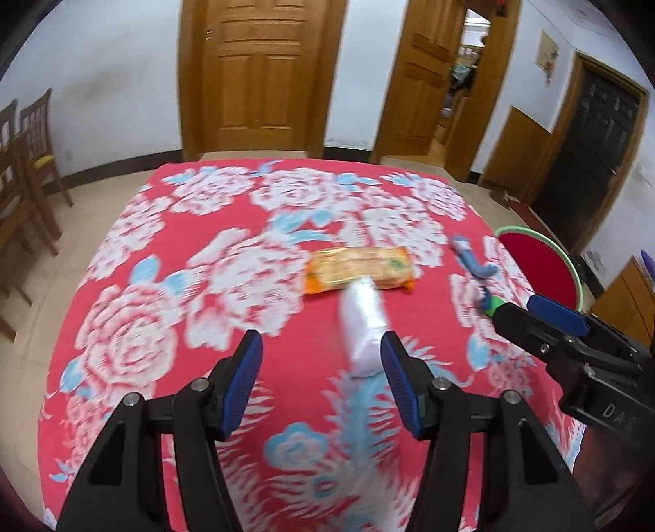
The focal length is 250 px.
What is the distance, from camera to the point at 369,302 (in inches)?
6.84

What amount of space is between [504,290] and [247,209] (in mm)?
328

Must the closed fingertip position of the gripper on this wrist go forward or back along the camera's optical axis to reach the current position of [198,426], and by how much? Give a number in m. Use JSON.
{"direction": "back", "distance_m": 0.077}

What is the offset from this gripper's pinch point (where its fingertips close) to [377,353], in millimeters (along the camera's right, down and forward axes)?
(34, 17, 20)

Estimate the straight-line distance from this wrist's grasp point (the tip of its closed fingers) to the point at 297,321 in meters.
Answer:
0.064

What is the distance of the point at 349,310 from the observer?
0.178 meters

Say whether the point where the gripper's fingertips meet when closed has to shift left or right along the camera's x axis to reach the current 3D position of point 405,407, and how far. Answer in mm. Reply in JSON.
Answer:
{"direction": "right", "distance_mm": 29}

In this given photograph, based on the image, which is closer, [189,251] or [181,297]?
[181,297]

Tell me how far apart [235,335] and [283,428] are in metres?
0.076

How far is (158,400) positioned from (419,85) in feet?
7.631

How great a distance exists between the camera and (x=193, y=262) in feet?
0.709

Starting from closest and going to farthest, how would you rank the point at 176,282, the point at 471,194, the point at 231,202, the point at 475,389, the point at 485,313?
1. the point at 475,389
2. the point at 176,282
3. the point at 485,313
4. the point at 231,202
5. the point at 471,194

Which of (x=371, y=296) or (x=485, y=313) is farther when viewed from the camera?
(x=485, y=313)

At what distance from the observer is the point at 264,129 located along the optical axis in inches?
62.20

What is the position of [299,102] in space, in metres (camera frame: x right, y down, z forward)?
(-0.172, -1.172, 1.465)

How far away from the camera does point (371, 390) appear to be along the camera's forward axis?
160mm

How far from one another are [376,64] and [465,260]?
61.49 inches

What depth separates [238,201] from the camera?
11.47 inches

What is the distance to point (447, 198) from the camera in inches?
15.28

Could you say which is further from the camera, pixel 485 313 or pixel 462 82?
pixel 462 82

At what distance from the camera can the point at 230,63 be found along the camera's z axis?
1.152 m

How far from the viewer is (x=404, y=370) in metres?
0.086

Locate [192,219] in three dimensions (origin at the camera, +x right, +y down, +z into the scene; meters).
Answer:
(-0.152, -0.060, 0.259)

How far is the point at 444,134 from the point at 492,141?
1147 millimetres

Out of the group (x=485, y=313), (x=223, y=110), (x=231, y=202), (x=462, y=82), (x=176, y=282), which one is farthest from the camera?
(x=462, y=82)

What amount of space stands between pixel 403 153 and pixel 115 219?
230.6cm

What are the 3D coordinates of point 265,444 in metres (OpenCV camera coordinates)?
(-0.036, 0.107, 0.125)
